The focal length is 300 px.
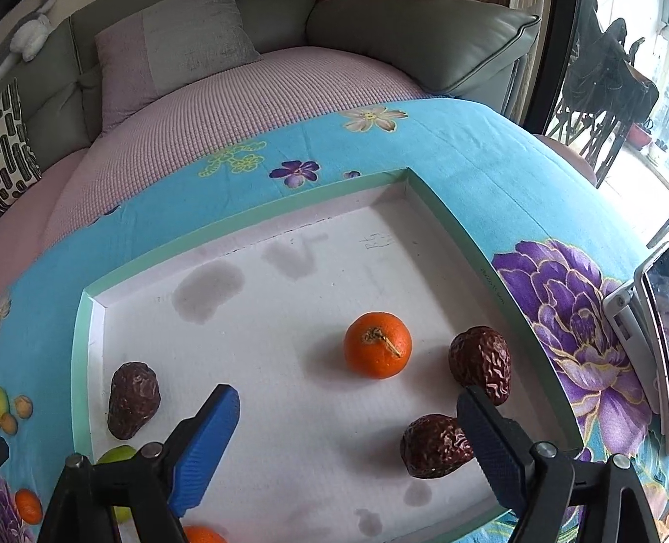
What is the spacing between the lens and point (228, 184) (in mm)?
283

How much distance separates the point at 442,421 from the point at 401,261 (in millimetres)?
117

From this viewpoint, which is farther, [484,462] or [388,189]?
[388,189]

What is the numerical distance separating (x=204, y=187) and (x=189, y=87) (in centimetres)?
43.7

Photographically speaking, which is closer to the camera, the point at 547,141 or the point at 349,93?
the point at 349,93

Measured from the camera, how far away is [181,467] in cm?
5.9

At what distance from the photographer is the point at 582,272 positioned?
18.4 cm

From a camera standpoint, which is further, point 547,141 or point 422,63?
point 547,141

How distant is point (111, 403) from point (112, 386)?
13mm

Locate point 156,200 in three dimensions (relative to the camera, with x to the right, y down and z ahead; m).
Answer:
(-0.200, -0.086, 0.290)

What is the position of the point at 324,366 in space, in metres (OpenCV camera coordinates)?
(-0.006, 0.055, 0.169)

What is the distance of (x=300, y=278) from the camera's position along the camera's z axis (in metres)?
0.21

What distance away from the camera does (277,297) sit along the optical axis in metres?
0.20

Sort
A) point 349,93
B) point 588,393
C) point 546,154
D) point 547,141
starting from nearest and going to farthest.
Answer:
point 588,393
point 546,154
point 349,93
point 547,141

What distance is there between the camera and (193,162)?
1.067 feet

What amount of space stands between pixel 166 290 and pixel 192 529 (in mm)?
174

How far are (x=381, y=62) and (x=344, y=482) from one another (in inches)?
24.88

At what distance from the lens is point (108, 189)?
0.35 m

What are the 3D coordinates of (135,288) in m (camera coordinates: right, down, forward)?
(-0.168, 0.009, 0.213)

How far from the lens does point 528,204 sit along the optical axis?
22.9cm

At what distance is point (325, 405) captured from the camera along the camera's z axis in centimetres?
15.6

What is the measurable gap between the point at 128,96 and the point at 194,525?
77.9 cm

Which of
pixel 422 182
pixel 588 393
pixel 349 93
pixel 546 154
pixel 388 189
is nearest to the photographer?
pixel 588 393
